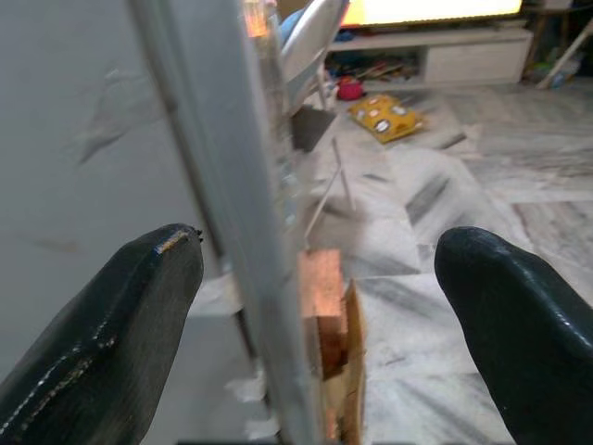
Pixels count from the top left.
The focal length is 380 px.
sensor-to-pixel (575,239) distance: 119 cm
pixel (577,374) camera distance: 6 cm
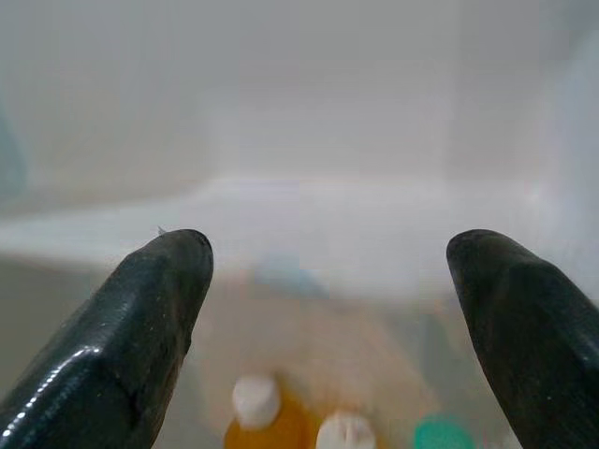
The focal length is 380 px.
sensor-to-pixel (501,343) distance: 7 cm
pixel (323,432) camera distance: 23 cm
